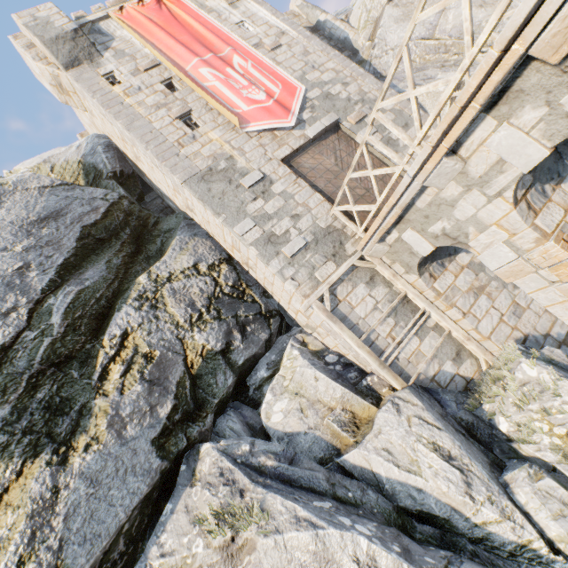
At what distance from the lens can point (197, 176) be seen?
896cm

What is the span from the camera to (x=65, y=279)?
7816 millimetres

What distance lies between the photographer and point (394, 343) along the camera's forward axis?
24.2ft

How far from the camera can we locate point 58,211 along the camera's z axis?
8922mm

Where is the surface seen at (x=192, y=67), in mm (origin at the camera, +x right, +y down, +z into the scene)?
(-3394, -7984, 10492)

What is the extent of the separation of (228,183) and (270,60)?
635 cm

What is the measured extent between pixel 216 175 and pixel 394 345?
7.31 m

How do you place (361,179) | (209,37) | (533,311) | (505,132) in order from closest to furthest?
(505,132)
(533,311)
(361,179)
(209,37)

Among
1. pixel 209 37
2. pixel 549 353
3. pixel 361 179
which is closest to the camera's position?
pixel 549 353

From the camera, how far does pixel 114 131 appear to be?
10.5 metres

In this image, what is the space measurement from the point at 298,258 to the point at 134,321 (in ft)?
15.8

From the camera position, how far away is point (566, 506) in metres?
4.70

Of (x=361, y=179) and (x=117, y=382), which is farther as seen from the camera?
(x=361, y=179)

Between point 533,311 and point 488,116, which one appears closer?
point 488,116

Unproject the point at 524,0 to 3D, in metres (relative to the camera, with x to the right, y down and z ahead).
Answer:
(2.62, -3.10, 3.10)

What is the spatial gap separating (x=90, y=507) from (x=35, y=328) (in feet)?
13.4

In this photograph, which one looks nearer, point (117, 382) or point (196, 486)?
point (196, 486)

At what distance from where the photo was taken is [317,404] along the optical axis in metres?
7.29

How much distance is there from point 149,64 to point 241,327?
10.4 meters

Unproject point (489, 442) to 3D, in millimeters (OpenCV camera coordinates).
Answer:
(4476, 3451, 6188)

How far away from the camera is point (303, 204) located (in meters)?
8.93

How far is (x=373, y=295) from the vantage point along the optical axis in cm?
801

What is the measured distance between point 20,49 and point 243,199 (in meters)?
10.4
